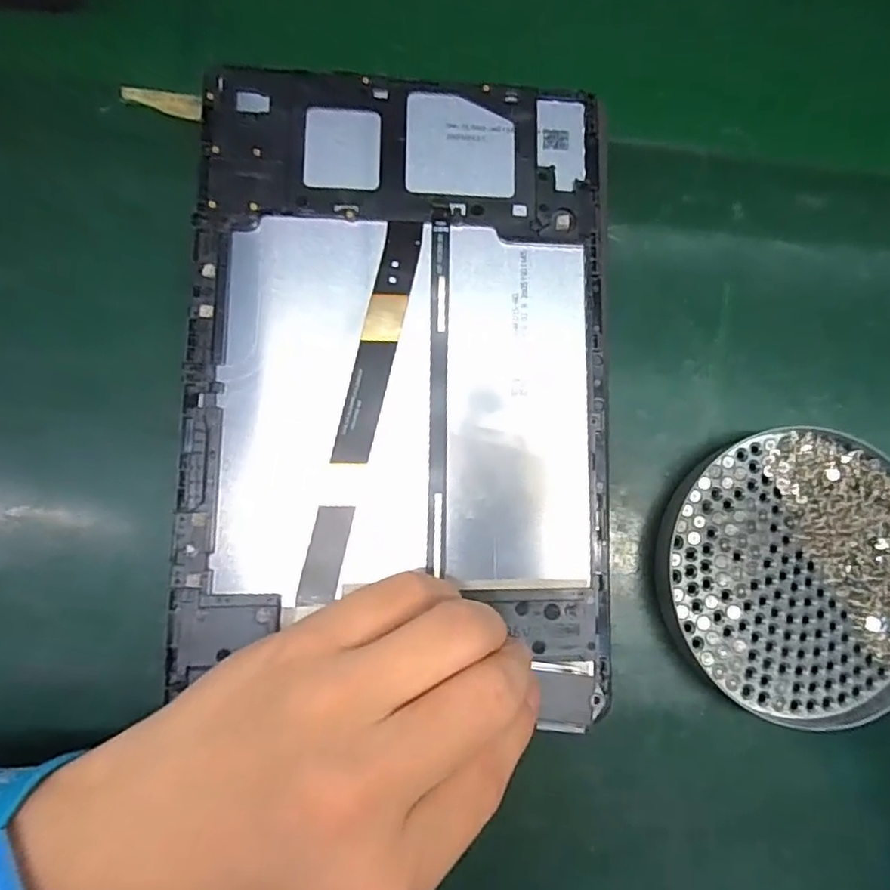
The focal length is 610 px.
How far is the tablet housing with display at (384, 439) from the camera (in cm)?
22.2
